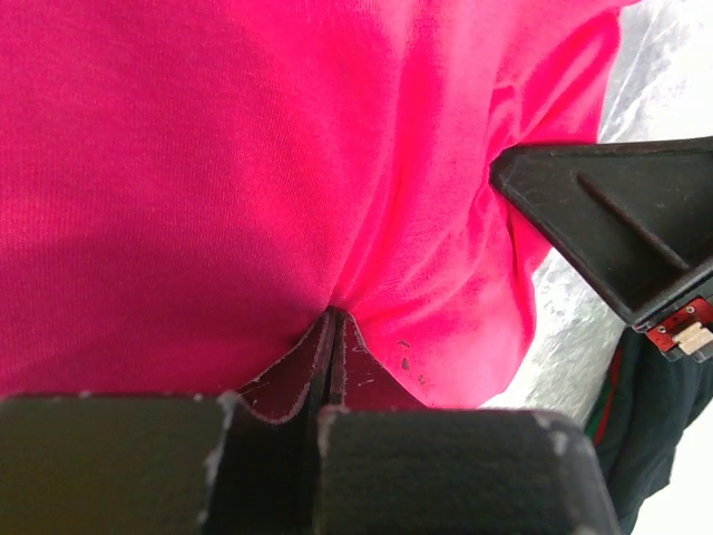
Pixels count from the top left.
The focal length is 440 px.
**Question:** Tell me which of the surface at [633, 494] and the surface at [650, 203] sits nearer to the lens.
**Answer:** The surface at [650, 203]

**Question:** quick q: the surface at [179, 252] under 7 inches from the cam?
**Answer:** Yes

**Question:** The surface at [271, 188] and the surface at [652, 315]: how much farther off is the second one?
**Answer:** 1.1 inches

**Question:** Quick check: how far is the surface at [652, 315] from the surface at [339, 126]?
**Answer:** 4.6 inches

**Question:** Tell me: the surface at [339, 126] or the surface at [52, 239], which is nearer the camera?
**Answer:** The surface at [52, 239]

